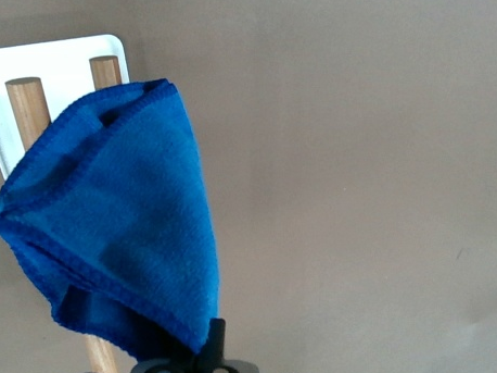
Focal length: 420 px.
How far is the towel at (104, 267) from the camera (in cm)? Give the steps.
Physical span ≈ 7.9 cm
Edges: (30, 149), (159, 355)
Span in pixels = sqrt((159 - 30)^2 + (355 - 149)^2) = 243 px
Distance from the camera = focal length * physical span / span in pixels = 420 * 7.9 / 243 = 13.7 cm
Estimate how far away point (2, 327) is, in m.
0.37
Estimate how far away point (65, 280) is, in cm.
12.8
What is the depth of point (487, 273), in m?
0.69
